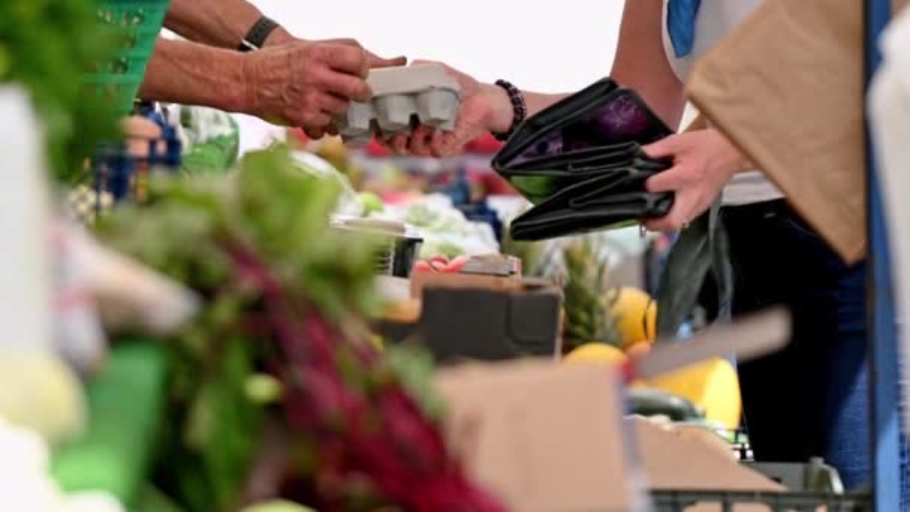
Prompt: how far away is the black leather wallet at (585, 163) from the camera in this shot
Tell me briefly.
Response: The depth of the black leather wallet at (585, 163) is 2.41 m.

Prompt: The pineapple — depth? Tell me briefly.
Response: The camera sees the pineapple at a depth of 3.10 m.

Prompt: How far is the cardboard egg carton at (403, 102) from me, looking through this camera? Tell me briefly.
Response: The z-distance from the camera to the cardboard egg carton at (403, 102) is 2.78 m.

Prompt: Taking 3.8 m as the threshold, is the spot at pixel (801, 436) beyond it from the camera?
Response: nope

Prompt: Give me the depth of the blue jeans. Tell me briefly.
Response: Along the camera's viewing axis, the blue jeans is 2.52 m out.

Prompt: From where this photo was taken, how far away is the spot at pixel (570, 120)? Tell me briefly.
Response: The z-distance from the camera to the spot at pixel (570, 120) is 2.44 m.

